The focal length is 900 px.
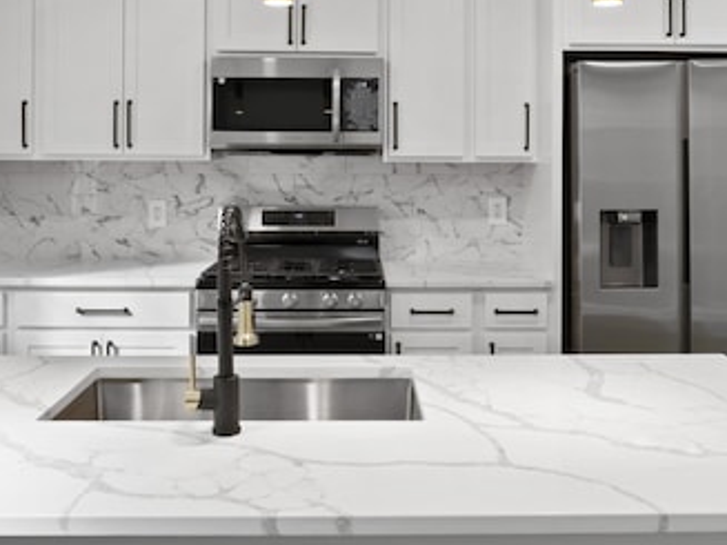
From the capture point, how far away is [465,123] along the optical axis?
153 inches

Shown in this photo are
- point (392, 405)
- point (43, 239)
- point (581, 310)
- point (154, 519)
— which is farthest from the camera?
point (43, 239)

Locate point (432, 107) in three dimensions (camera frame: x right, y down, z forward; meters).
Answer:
(0.30, -0.72, 3.89)

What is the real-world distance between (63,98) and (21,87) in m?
0.19

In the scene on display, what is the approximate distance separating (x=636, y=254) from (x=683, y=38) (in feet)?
3.01

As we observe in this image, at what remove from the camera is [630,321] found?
11.7 feet

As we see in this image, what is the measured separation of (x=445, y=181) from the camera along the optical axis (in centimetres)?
427

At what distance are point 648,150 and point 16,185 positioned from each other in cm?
286

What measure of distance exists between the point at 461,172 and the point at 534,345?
37.8 inches

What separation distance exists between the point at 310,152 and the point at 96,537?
2700 millimetres

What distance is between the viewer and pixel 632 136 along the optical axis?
348 centimetres

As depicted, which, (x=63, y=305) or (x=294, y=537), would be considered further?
(x=63, y=305)

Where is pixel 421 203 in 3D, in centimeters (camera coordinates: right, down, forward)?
(28, -33, 428)

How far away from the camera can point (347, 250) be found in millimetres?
4197

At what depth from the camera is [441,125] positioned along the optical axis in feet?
12.8

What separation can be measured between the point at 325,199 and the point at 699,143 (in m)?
1.69

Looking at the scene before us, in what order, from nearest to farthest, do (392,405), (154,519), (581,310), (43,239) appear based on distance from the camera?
(154,519) < (392,405) < (581,310) < (43,239)

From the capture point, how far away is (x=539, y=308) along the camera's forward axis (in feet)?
12.2

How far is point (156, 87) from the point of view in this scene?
383 centimetres

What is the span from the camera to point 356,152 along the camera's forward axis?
392cm

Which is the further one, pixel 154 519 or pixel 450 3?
pixel 450 3

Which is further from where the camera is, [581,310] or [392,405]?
[581,310]

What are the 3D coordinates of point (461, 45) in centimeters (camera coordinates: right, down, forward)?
(43, -100, 385)
